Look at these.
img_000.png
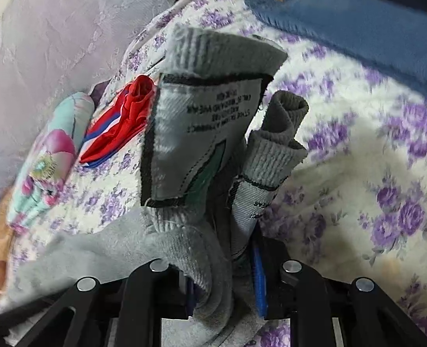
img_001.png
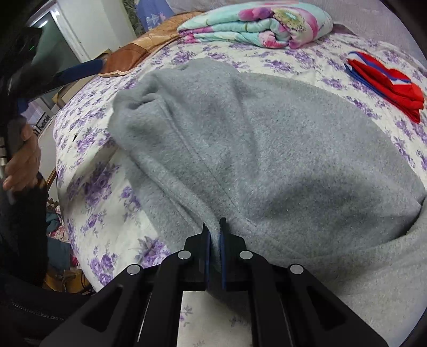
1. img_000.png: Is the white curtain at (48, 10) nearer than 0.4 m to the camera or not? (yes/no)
no
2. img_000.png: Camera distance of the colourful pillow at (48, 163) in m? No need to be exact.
about 0.55 m
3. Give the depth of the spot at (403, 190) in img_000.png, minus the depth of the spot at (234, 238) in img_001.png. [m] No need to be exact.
0.04 m
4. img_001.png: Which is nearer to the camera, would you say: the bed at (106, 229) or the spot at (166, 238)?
the spot at (166, 238)
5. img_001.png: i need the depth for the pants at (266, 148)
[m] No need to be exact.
about 0.12 m
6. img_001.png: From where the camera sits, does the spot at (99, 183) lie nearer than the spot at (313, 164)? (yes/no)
no
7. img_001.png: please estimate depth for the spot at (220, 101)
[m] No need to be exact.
about 0.13 m
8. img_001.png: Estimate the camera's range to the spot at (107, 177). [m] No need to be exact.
about 0.18 m
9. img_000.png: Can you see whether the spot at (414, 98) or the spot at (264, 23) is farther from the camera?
the spot at (264, 23)
